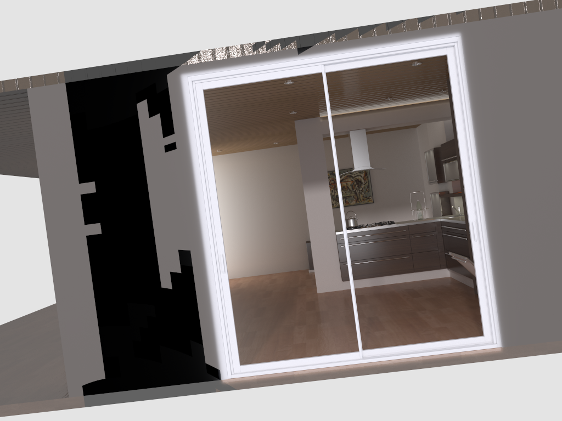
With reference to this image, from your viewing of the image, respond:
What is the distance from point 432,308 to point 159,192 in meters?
3.42

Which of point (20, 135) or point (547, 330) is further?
point (20, 135)

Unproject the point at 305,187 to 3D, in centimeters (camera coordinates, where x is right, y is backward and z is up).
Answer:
(38, -754, 36)

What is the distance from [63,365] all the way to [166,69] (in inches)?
134

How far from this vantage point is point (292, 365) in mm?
4144

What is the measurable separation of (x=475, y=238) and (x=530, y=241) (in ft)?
1.45

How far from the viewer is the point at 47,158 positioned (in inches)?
165

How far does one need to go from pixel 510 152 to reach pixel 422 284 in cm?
352

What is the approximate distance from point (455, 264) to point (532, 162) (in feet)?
10.4

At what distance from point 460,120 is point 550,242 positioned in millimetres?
1237

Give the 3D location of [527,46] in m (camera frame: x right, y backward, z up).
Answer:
(2.02, -3.99, 1.35)

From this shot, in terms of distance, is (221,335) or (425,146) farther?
(425,146)

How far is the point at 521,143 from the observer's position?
4.00 m

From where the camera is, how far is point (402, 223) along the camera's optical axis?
750cm

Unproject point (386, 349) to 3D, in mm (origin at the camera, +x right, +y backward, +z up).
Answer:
(896, -4129, -1180)

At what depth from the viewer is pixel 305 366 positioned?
4.12m

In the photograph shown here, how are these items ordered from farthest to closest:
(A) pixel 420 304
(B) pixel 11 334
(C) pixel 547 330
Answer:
(B) pixel 11 334 > (A) pixel 420 304 > (C) pixel 547 330

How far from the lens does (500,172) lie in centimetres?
401

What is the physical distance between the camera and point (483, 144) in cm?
401

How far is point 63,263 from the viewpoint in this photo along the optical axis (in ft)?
13.8

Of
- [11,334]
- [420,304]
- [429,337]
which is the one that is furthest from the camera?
[11,334]

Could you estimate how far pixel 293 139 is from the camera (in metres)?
9.64
